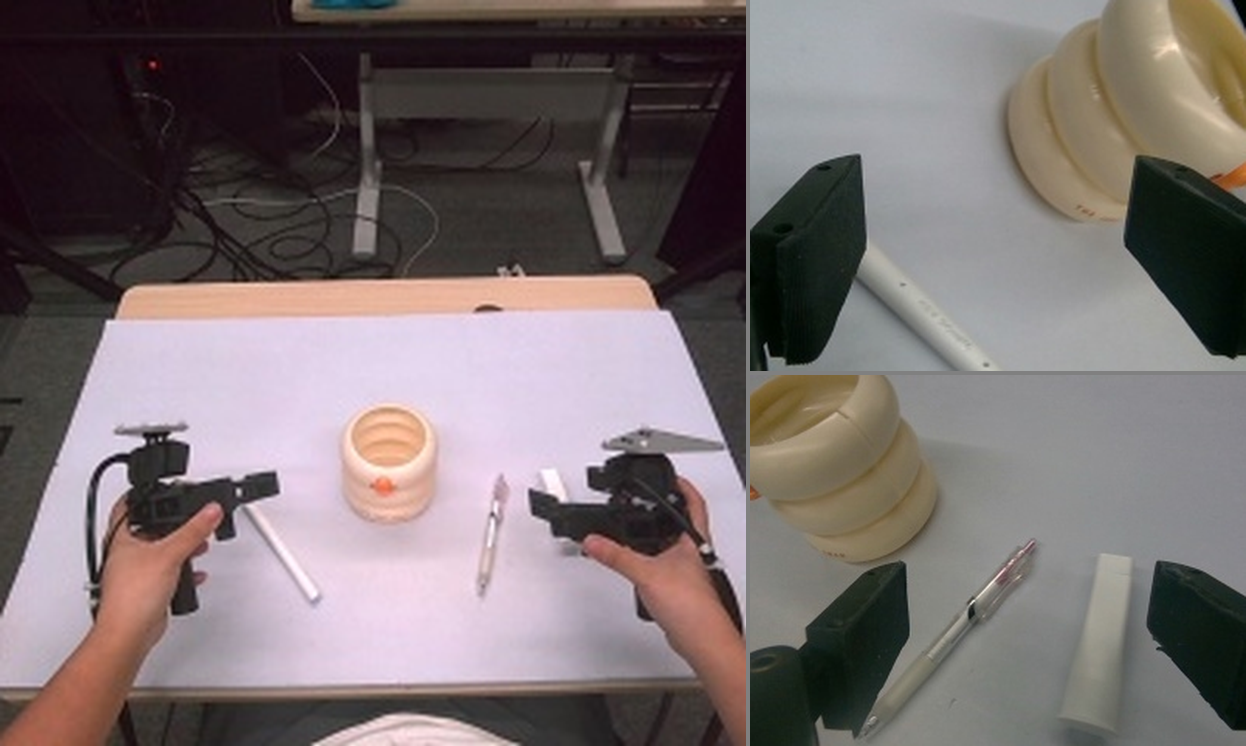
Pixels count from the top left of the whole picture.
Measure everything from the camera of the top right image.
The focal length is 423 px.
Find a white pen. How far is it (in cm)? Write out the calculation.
Position in the image: (933, 327)
Edge pixels: (934, 348), (958, 325)
Span in pixels = sqrt((958 - 934)^2 + (348 - 325)^2) = 33 px
Physical span ≈ 1.2 cm
Distance from the camera = focal length * physical span / span in pixels = 423 * 1.2 / 33 = 15.4 cm
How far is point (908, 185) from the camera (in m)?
0.19
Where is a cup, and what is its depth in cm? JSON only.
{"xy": [1141, 94], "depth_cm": 16.4}
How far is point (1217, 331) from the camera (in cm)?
8.3
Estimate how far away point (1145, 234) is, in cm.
10.5
